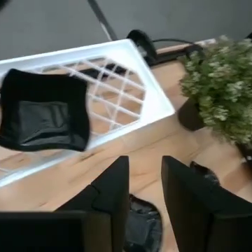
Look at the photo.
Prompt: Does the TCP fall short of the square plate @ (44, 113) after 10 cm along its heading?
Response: yes

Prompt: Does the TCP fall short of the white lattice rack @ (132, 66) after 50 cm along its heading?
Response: no

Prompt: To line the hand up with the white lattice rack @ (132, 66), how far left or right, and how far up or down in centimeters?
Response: Jog 0.2 cm to the left and 2.5 cm up.

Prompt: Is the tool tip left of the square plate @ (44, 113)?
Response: no

